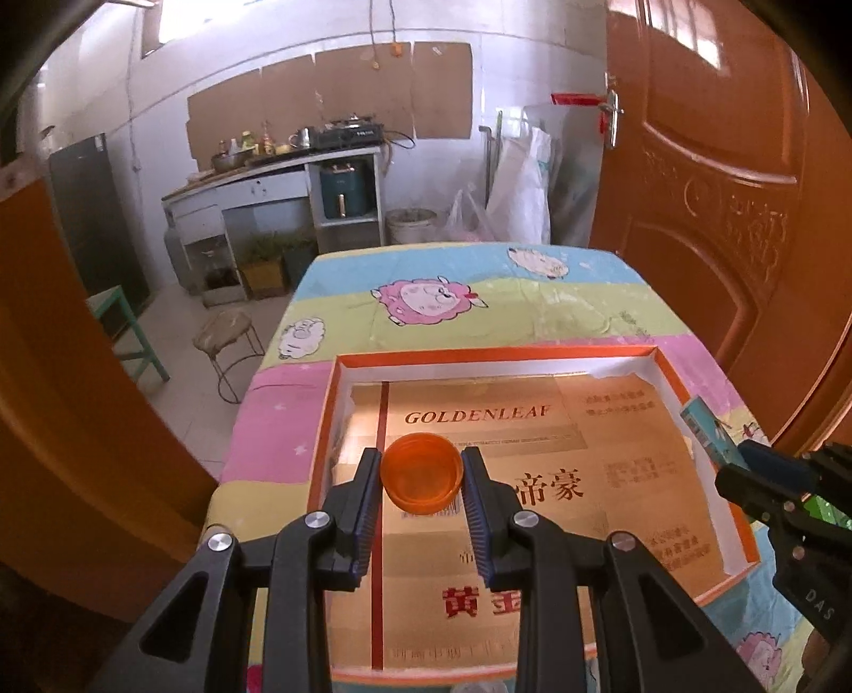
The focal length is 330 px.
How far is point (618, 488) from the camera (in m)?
0.191
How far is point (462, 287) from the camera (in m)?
0.398
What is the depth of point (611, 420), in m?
0.234
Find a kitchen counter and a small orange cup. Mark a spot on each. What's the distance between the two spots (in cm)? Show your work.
Kitchen counter: at (276, 168), depth ≈ 117.0 cm
Small orange cup: at (422, 472), depth ≈ 11.5 cm
Difference in the image plane ≈ 117.6 cm
Depth difference = 117.0 - 11.5 = 105.5 cm
Distance = √(difference in the image plane² + depth difference²) = √(117.6² + 105.5²) = 158.0 cm
